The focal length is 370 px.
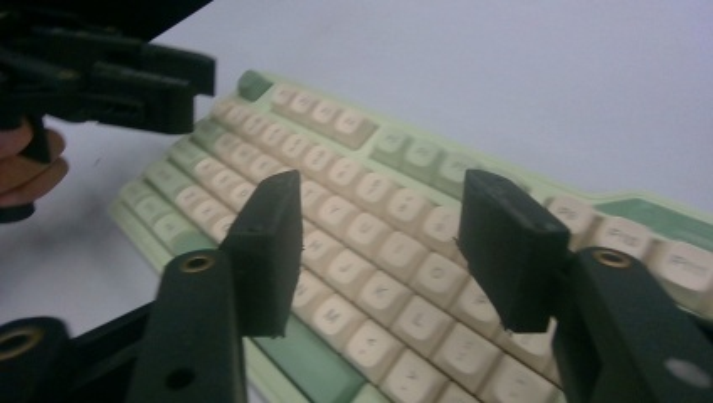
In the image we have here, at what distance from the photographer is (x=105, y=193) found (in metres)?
0.267

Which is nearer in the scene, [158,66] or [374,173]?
[374,173]

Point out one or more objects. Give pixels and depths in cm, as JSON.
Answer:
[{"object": "keys", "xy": [365, 232], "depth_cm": 16.1}]

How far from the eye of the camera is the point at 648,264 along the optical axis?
12.1 centimetres

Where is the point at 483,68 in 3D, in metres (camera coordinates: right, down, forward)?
(0.091, -0.095, 0.259)

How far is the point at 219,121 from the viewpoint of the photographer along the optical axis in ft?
0.779

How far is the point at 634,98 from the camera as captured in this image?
21.2 cm

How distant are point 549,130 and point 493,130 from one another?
0.101 ft

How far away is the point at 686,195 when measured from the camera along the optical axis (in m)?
0.171

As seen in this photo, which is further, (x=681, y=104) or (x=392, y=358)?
(x=681, y=104)

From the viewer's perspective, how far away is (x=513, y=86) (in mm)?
241

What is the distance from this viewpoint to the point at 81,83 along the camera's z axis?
0.153 m

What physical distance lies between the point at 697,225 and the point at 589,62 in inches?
5.89

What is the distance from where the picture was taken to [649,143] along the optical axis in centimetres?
19.2

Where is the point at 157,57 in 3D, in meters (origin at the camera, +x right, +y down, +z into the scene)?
(-0.112, -0.081, 0.204)

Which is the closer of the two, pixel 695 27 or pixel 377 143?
pixel 377 143

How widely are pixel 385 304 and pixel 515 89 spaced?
176mm

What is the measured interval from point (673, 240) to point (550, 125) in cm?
11.0
